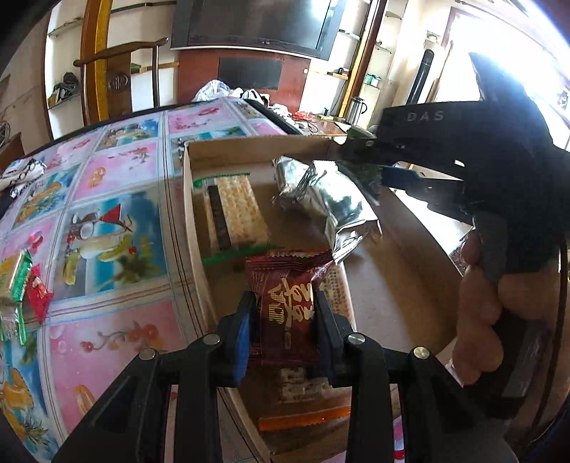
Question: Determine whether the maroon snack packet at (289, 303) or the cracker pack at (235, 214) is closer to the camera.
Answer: The maroon snack packet is closer.

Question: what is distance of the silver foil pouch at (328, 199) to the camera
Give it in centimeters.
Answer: 17.2 cm.

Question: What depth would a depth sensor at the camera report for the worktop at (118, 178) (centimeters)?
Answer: I'd estimate 22.2 cm.

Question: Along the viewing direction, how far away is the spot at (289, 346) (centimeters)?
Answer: Estimated at 9.7 cm.

